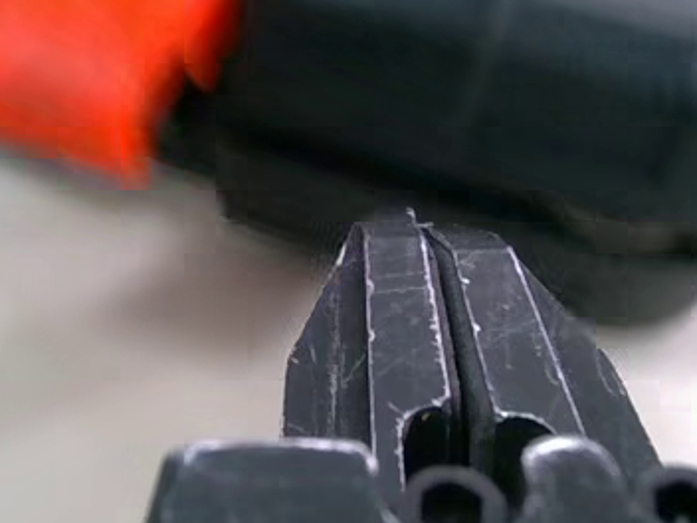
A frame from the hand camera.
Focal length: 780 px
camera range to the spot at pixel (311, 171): 127 millimetres.
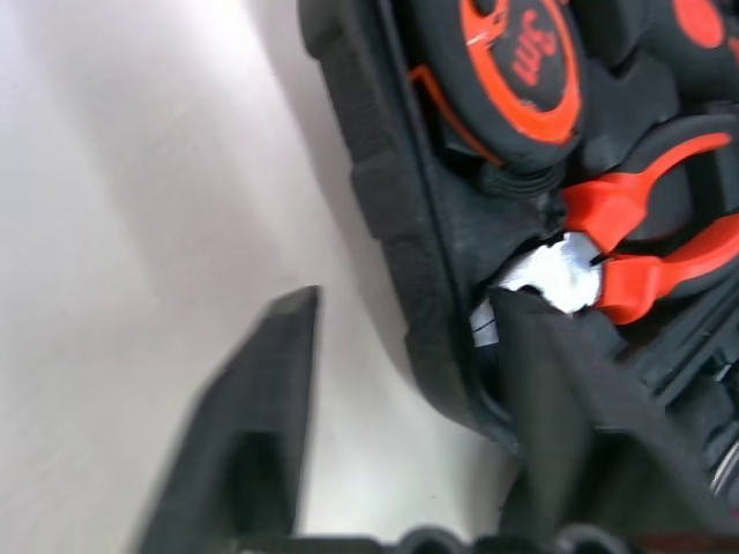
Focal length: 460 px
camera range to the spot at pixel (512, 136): 97 millimetres.
